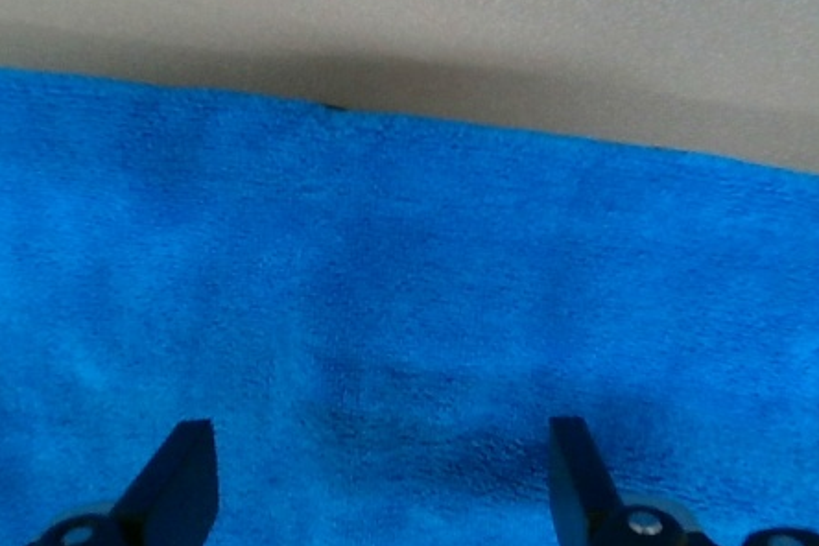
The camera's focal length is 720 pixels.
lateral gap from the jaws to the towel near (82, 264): left: 2.8 inches
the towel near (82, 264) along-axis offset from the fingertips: 0.3 inches
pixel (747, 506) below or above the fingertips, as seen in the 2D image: below
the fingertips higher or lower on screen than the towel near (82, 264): lower
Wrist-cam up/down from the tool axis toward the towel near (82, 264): up
